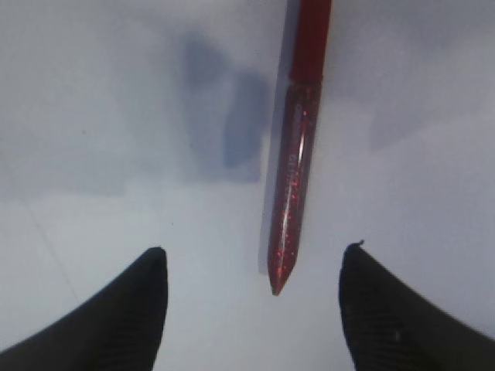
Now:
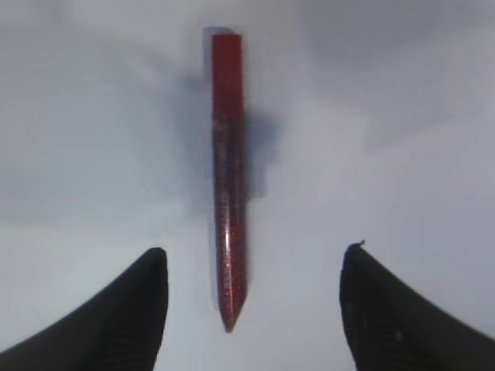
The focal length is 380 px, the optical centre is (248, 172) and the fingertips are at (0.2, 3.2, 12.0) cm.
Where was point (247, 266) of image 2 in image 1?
[300, 231]
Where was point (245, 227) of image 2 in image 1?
[305, 194]
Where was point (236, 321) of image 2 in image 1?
[284, 284]
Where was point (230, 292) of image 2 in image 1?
[282, 256]
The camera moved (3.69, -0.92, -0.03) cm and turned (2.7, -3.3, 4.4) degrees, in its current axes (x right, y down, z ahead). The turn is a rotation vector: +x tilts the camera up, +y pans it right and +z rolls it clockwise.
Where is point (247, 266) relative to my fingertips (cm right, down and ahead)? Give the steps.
Same point in image 1: (300, 231)
Lens distortion: small
With the camera's turn undone = (300, 231) rotated by (-2.7, 3.3, -4.4) degrees = (328, 245)
Disparity in x = 328 - 247 = 81 px
Pixels from centre = 328 - 248 = 80 px
Depth = (focal length × move right - pixels from centre × move ahead) / disparity = (380 × 3.69 - 80 × (-0.03)) / 81 = (1402.2 - (-2.4)) / 81 = 1404.6 / 81 = 17.3 cm
Right of the camera = (x - centre x) × depth / focal length = (247 - 248) × 17.3 / 380 = 0.0 cm
Down from the camera = (y - centre y) × depth / focal length = (266 - 172) × 17.3 / 380 = 4.3 cm
Offset = (right, down, depth) - fingertips = (0.0, 4.3, 17.3) - (0.2, 3.2, 12.0) = (-0.2, 1.1, 5.3) cm
Between the fingers? no
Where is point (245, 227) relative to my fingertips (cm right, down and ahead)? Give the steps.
Same point in image 1: (305, 194)
Lens distortion: small
With the camera's turn undone = (305, 194) rotated by (-2.7, 3.3, -4.4) degrees = (330, 207)
Disparity in x = 330 - 245 = 85 px
Pixels from centre = 330 - 248 = 82 px
Depth = (focal length × move right - pixels from centre × move ahead) / disparity = (380 × 3.69 - 82 × (-0.03)) / 85 = (1402.2 - (-2.46)) / 85 = 1404.66 / 85 = 16.5 cm
Right of the camera = (x - centre x) × depth / focal length = (245 - 248) × 16.5 / 380 = -0.1 cm
Down from the camera = (y - centre y) × depth / focal length = (227 - 172) × 16.5 / 380 = 2.4 cm
Offset = (right, down, depth) - fingertips = (-0.1, 2.4, 16.5) - (0.2, 3.2, 12.0) = (-0.3, -0.8, 4.5) cm
Between the fingers? no
